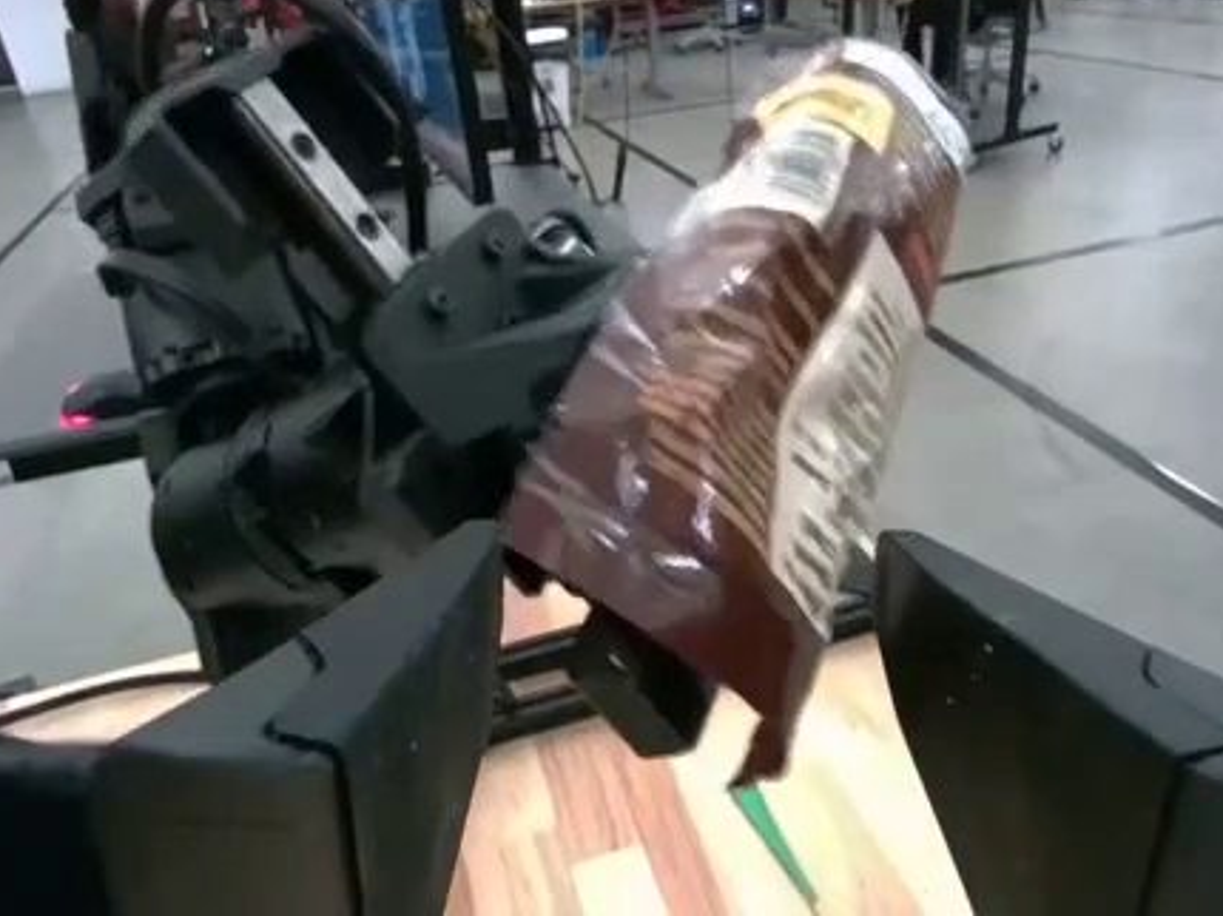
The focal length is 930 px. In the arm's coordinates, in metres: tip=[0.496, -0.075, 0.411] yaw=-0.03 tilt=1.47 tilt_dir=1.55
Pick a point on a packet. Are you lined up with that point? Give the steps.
Packet: at (777, 405)
Spot straight below the gripper: (696, 593)
Gap right in the picture ≈ 0.013 m
Gap up in the picture ≈ 0.020 m
Picture right, in the arm's axes = (cos(yaw), sin(yaw)) = (cos(-0.03), sin(-0.03)) = (1.000, -0.030)
Picture up, in the arm's axes = (-sin(yaw), cos(yaw)) = (0.030, 1.000)
Move = gap right × picture right + gap up × picture up = 0.013 × (1.000, -0.030) + 0.020 × (0.030, 1.000) = (0.014, 0.020) m
Goal = tip + move = (0.496, -0.075) + (0.014, 0.020) = (0.510, -0.055) m
Length of the move = √(0.014² + 0.020²) = 0.024 m
Lined up (within 0.02 m)? 0.024 ≥ 0.02, so no
